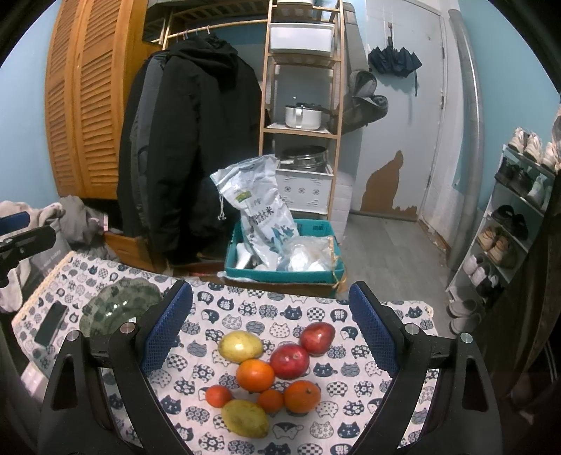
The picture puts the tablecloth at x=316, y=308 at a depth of 17.8 inches.
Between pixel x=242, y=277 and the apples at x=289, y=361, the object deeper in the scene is pixel x=242, y=277.
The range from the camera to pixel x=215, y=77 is 24.1 inches.
